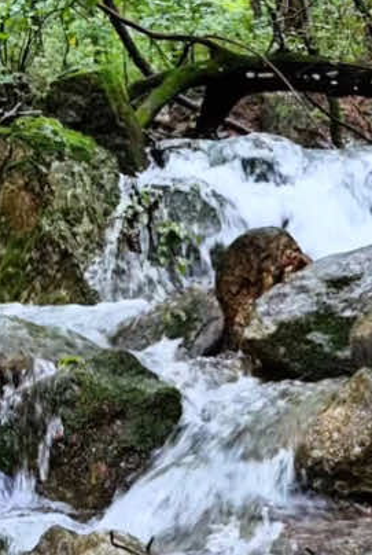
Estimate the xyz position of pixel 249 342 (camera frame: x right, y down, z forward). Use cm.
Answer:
(43, 44, 553)

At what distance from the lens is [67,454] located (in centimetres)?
489

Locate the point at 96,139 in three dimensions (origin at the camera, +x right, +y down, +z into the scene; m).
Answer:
(-0.96, -1.50, 9.12)

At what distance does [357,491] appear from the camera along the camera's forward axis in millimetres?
3850

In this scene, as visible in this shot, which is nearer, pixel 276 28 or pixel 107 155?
pixel 107 155

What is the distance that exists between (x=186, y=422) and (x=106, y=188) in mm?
3719

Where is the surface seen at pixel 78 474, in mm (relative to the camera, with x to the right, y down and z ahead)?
(-632, 1167, 4874)

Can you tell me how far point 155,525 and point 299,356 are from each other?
156cm

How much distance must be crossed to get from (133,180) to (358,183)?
2.62 m

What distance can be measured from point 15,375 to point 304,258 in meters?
2.61

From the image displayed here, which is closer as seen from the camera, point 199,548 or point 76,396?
point 199,548

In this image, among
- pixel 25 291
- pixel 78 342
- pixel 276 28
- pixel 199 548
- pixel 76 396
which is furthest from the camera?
pixel 276 28

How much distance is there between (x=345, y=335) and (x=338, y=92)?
562 cm

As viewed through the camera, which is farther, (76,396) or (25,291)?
(25,291)

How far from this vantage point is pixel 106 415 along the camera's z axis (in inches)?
195

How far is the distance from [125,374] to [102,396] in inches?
11.8

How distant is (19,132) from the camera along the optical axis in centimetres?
820

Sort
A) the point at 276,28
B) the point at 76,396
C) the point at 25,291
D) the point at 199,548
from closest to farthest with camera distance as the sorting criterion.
the point at 199,548 < the point at 76,396 < the point at 25,291 < the point at 276,28

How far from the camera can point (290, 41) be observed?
40.7ft

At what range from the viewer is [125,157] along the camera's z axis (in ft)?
30.0

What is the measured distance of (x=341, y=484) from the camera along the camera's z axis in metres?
3.90

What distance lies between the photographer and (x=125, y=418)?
499 cm

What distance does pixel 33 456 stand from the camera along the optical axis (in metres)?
4.98
